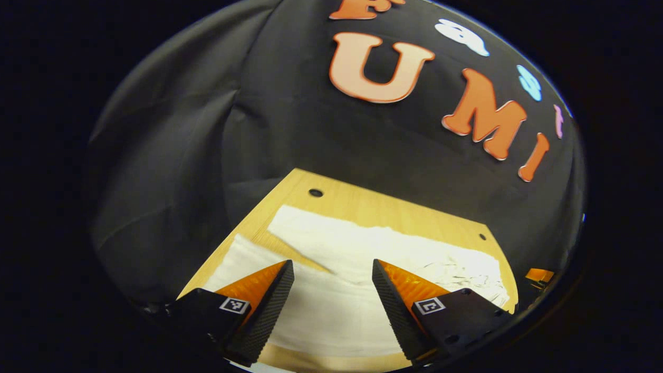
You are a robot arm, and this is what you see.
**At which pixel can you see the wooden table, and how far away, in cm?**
(365,205), 63.3 centimeters

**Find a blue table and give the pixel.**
I don't see any blue table in this image.

